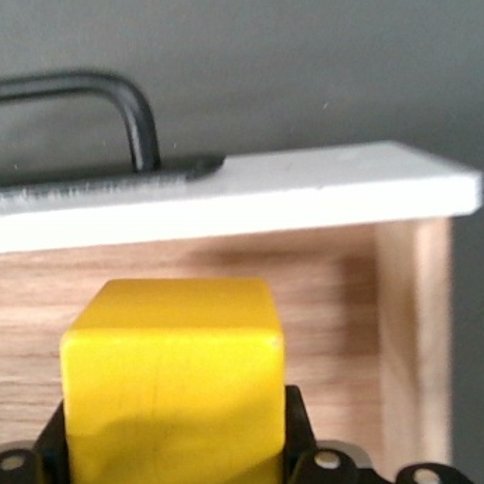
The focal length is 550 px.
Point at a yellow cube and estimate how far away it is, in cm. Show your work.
Pixel: (171, 361)
Edge pixels: (65, 407), (284, 404)
Apparent size = √((284 − 65)² + (407 − 404)²) = 219 px
Physical size ≈ 5.0 cm
Depth = focal length × physical size / apparent size = 550 × 5.0 / 219 = 12.6 cm
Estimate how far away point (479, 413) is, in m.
0.35
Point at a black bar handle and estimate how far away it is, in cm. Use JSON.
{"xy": [146, 157], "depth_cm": 17.2}
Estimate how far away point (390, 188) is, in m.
0.13
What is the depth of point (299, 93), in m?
0.30
